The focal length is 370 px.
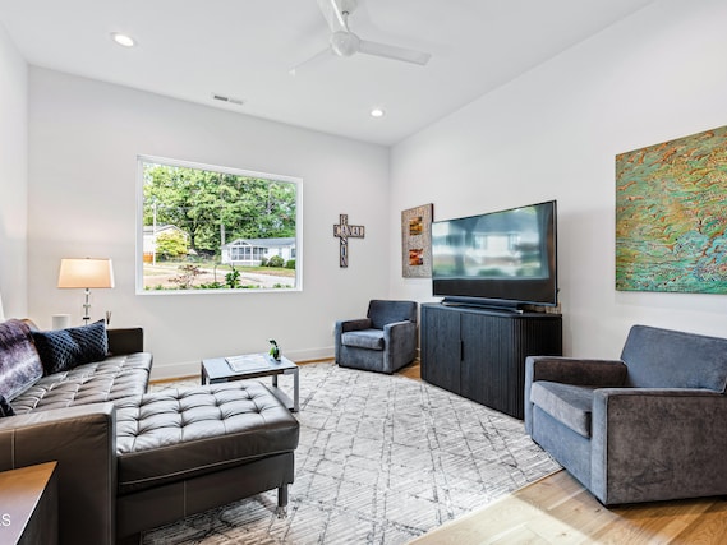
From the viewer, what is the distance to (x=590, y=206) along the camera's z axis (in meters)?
2.84

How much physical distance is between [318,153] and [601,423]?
4.31 meters

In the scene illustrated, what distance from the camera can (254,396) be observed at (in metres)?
2.11

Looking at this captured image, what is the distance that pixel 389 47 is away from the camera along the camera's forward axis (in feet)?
8.40

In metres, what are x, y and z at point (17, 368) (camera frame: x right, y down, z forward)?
(-1.98, 0.55, 2.20)

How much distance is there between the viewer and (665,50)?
240cm

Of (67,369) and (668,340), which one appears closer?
(668,340)

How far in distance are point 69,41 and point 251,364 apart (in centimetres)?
301

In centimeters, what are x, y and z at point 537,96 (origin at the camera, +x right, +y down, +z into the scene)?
(159, -161, 329)

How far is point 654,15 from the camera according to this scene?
8.06 ft

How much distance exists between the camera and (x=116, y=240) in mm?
3834

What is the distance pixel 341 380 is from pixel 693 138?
11.3ft

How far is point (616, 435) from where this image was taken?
1686 millimetres

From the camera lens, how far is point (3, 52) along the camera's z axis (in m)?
2.94

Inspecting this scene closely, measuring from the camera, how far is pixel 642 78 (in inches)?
99.6

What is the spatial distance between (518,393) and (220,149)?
4.00 meters

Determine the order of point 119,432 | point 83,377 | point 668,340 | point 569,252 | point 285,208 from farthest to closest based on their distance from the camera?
point 285,208, point 569,252, point 83,377, point 668,340, point 119,432

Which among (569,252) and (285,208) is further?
(285,208)

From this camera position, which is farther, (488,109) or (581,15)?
(488,109)

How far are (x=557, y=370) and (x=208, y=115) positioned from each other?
4304mm

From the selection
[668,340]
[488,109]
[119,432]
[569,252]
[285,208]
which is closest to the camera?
[119,432]

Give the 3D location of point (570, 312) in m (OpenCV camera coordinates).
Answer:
(1.72, 0.33, 2.99)

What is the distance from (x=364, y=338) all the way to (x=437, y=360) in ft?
2.94
